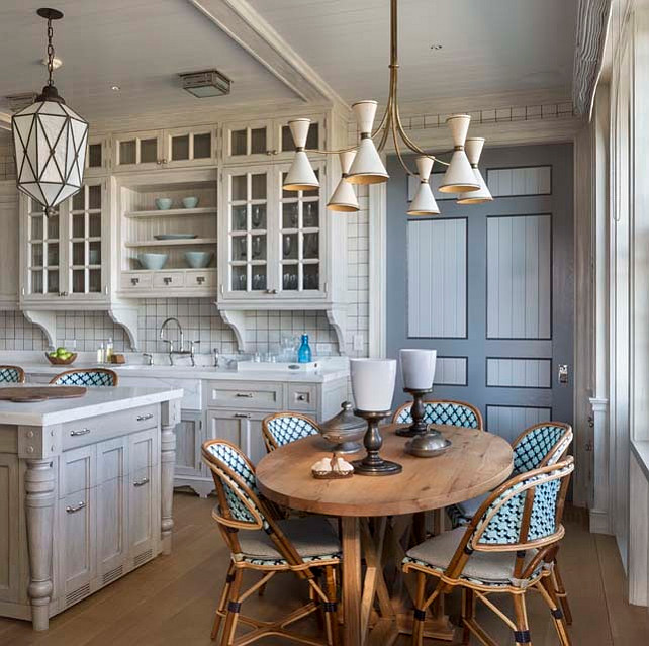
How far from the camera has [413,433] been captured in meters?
3.28

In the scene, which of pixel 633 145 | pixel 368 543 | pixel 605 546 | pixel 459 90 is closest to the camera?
pixel 368 543

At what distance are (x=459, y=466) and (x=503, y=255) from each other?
2578mm

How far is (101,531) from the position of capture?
3.26 metres

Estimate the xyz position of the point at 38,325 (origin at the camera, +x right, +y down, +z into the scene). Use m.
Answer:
(-2.47, 0.02, 6.02)

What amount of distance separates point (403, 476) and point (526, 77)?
10.2 feet

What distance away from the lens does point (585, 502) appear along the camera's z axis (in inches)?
184

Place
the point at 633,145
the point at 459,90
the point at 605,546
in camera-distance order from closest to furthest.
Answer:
1. the point at 633,145
2. the point at 605,546
3. the point at 459,90

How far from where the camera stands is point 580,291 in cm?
468

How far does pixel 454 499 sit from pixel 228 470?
781 millimetres

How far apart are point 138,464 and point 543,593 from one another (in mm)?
2037

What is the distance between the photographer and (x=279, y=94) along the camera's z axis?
189 inches

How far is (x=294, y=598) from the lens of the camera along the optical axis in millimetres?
3191

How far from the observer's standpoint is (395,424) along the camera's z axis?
374 cm

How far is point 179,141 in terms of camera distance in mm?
5332

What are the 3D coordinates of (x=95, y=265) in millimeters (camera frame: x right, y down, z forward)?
(-1818, -457, 5520)

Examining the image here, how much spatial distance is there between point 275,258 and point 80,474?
7.66 ft

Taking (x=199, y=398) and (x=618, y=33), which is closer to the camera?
(x=618, y=33)

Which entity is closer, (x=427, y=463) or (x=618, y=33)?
(x=427, y=463)

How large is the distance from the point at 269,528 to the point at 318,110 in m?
3.32

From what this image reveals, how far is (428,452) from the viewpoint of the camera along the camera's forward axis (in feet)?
9.25

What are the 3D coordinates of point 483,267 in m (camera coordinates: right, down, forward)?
(1.13, -0.40, 4.95)

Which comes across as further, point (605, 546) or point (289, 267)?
point (289, 267)
